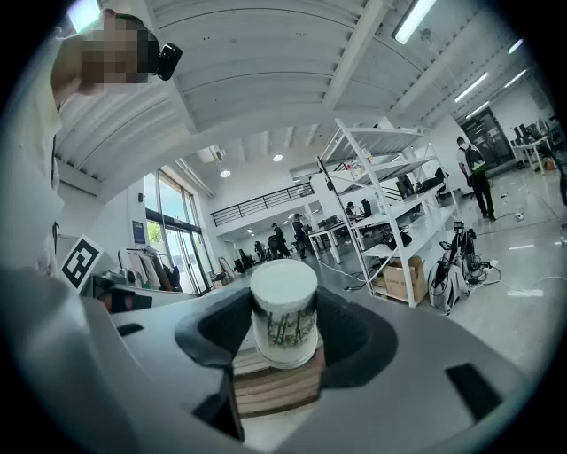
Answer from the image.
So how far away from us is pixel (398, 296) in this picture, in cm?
Looks like 98.7 centimeters.
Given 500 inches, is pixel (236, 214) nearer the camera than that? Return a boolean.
true
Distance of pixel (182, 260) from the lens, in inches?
140.5 inches, roughly.
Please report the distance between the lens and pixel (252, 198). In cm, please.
I'd estimate 605.2 centimeters.
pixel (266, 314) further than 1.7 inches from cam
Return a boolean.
true
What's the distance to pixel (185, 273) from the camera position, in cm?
It's roughly 343.7 centimeters from the lens.
